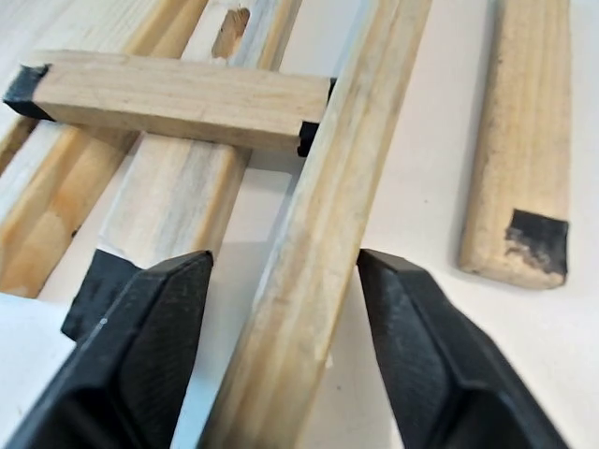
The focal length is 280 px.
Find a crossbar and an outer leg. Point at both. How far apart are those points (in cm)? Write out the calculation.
Crossbar: pixel (178, 93), depth ≈ 10.6 cm
Outer leg: pixel (328, 214), depth ≈ 8.6 cm
Gap across the image ≈ 7.1 cm
Depth gap = 10.6 - 8.6 = 2.0 cm
Distance = sqrt(gap across the image^2 + depth gap^2) = sqrt(7.1^2 + 2.0^2) = 7.4 cm
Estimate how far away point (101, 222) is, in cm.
12.7
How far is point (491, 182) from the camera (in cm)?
9.9
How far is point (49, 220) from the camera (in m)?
0.114
